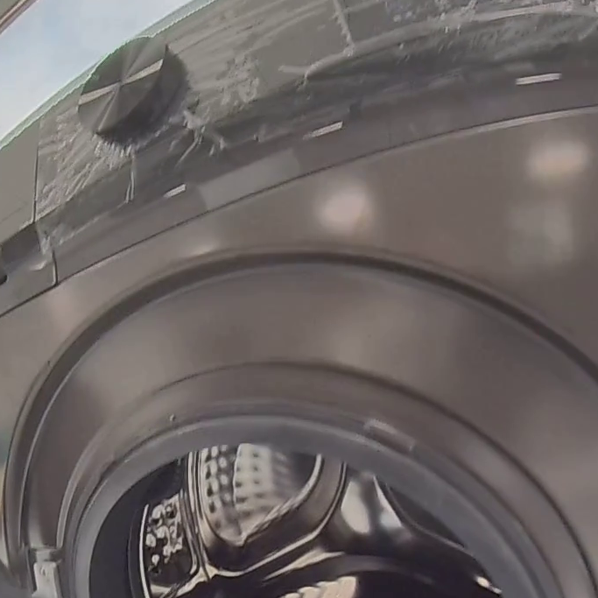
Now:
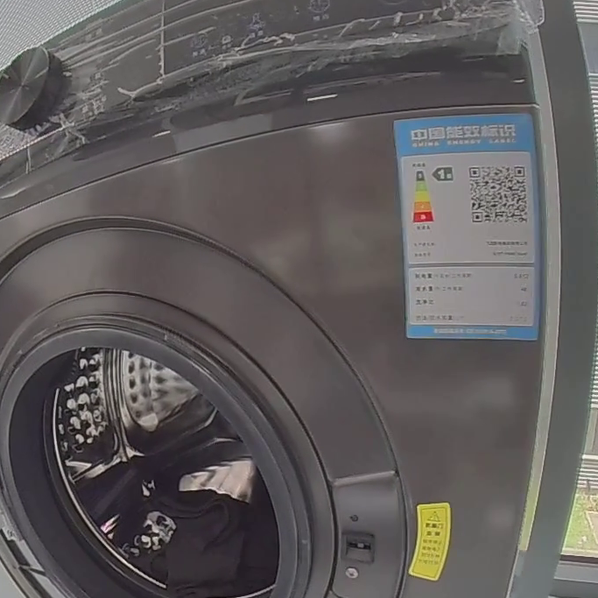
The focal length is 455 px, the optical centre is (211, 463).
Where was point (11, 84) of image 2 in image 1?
[104, 87]
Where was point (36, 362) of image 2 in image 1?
[139, 468]
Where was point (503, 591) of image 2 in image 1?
out of view
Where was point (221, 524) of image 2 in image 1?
out of view
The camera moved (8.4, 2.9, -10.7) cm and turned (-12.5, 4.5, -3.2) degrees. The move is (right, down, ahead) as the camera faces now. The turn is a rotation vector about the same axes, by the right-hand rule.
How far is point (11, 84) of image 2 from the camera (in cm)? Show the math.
Same point in image 1: (104, 87)
Lens distortion: too large to triangulate
Depth ≈ 24.7 cm
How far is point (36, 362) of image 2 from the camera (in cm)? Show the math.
Same point in image 1: (139, 468)
Lens distortion: too large to triangulate
Depth ≈ 36.0 cm
